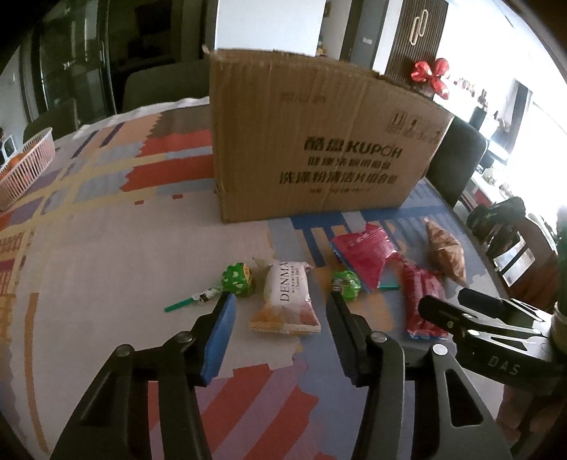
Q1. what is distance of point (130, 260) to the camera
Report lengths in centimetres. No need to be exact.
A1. around 17 cm

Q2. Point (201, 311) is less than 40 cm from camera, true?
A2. yes

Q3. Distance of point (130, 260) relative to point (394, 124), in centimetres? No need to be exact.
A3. around 27 cm

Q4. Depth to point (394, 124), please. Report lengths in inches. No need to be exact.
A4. around 6 in

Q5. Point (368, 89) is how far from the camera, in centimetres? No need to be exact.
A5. around 12 cm

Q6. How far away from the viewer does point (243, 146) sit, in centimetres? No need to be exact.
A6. around 14 cm

